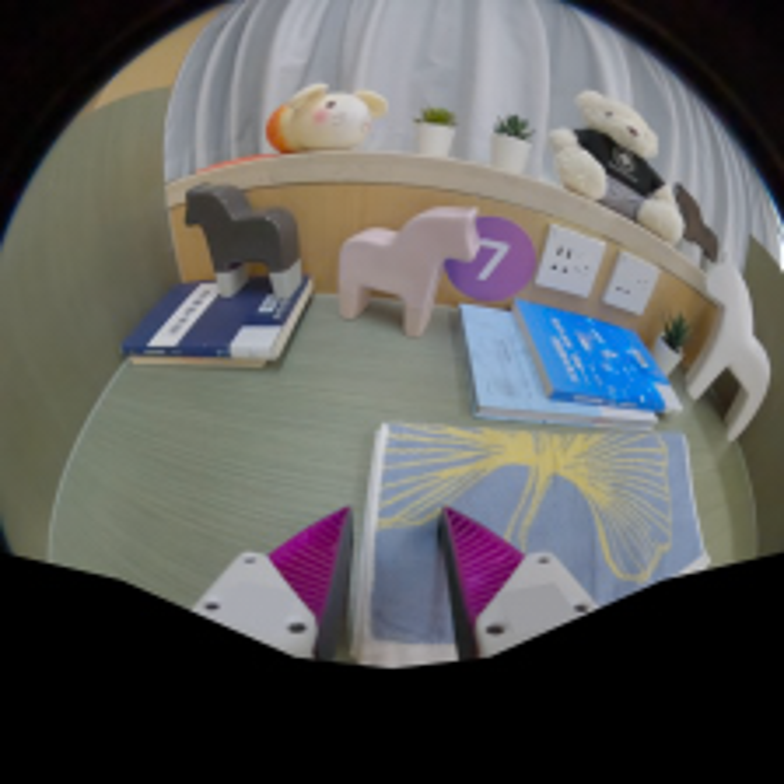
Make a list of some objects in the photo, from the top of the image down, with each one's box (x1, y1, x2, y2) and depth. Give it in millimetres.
- dark gray horse figurine: [186, 182, 301, 298], 268 mm
- pink horse figurine: [340, 206, 480, 336], 285 mm
- white power outlet: [536, 224, 606, 298], 318 mm
- white power outlet: [602, 252, 658, 315], 318 mm
- navy blue book: [122, 276, 312, 368], 294 mm
- bright blue book: [511, 301, 668, 413], 301 mm
- light blue book: [458, 304, 658, 430], 284 mm
- blue book with yellow flower: [354, 424, 710, 665], 187 mm

